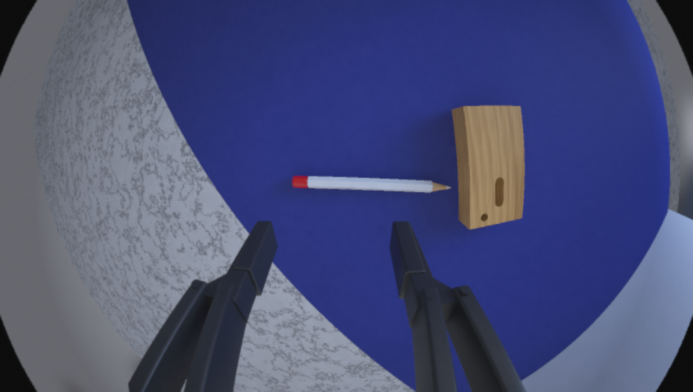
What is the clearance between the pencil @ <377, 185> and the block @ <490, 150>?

1.0 centimetres

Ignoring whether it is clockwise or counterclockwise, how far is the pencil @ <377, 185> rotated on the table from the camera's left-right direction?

1 deg

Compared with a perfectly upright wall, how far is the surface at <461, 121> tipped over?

1 deg

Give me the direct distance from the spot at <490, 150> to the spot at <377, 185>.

10.2 centimetres

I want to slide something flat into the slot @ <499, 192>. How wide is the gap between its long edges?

1.0 centimetres

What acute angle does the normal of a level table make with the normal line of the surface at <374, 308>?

0 deg

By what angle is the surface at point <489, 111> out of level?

0 deg

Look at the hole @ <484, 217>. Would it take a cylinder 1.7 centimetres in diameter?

No

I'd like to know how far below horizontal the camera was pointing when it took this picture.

75 deg

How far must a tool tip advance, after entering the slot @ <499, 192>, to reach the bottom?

1.4 centimetres

